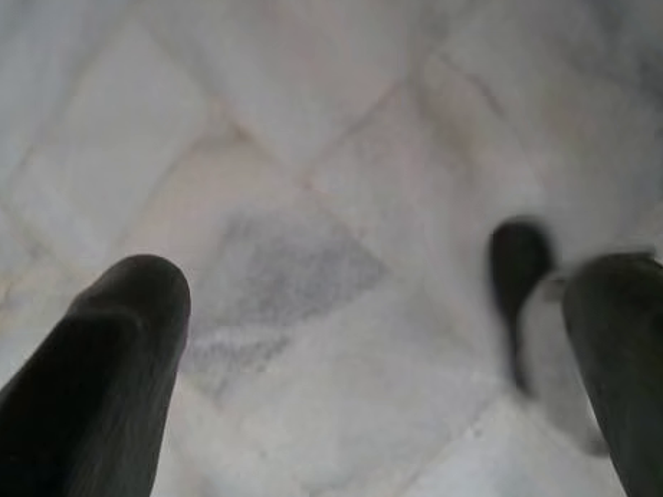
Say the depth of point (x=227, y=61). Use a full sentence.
The estimated depth of point (x=227, y=61) from the camera is 61.0 cm.
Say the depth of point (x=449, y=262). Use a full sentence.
The estimated depth of point (x=449, y=262) from the camera is 59.5 cm.
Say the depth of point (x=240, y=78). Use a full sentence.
The estimated depth of point (x=240, y=78) from the camera is 61.0 cm.
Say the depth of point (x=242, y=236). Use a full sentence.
The estimated depth of point (x=242, y=236) from the camera is 61.7 cm.
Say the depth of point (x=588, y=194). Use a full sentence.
The estimated depth of point (x=588, y=194) from the camera is 57.8 cm.
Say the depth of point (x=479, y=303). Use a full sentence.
The estimated depth of point (x=479, y=303) from the camera is 59.3 cm.
